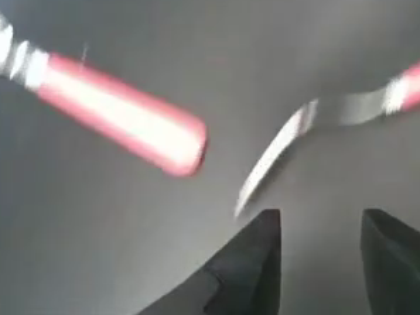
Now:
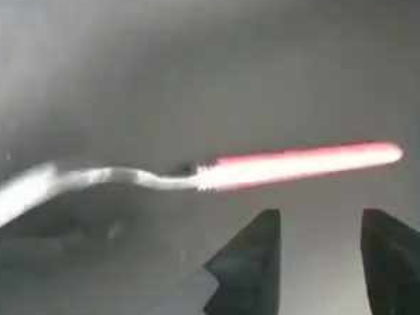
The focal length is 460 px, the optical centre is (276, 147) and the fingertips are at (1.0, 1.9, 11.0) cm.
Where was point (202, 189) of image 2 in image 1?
[390, 114]
